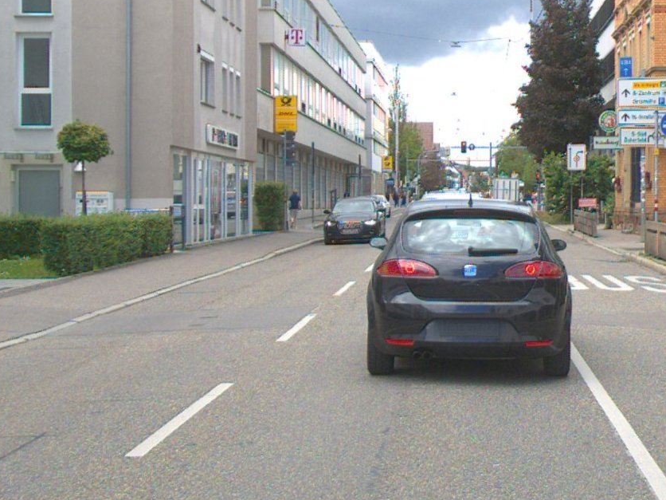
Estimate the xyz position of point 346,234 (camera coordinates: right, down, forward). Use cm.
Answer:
(47, -47, 4185)

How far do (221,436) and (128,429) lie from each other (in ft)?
2.79

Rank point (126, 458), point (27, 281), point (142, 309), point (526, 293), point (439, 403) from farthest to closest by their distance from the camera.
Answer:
point (27, 281), point (142, 309), point (526, 293), point (439, 403), point (126, 458)

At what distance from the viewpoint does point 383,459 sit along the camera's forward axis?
7.36m

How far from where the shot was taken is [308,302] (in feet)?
61.3

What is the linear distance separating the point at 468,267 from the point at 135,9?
25128mm

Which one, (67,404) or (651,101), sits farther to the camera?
(651,101)

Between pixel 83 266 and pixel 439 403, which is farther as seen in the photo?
pixel 83 266

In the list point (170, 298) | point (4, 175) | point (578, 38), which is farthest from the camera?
point (578, 38)

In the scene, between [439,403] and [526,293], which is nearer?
[439,403]

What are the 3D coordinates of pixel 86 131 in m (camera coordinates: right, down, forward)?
(-5.69, -2.65, 30.88)

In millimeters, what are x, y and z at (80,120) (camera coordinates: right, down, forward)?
(-6394, -3172, 33919)

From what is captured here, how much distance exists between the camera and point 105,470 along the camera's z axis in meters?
7.59

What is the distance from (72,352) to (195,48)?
23.2 metres

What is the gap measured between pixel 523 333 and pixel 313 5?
6726cm

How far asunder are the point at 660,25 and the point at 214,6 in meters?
14.1

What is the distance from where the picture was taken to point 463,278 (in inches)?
394

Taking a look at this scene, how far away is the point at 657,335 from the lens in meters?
14.0

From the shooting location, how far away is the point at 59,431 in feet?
29.3

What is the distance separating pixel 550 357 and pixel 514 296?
553 mm

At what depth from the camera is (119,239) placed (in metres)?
26.8

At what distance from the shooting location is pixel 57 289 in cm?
2116

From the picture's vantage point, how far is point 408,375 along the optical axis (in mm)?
10818
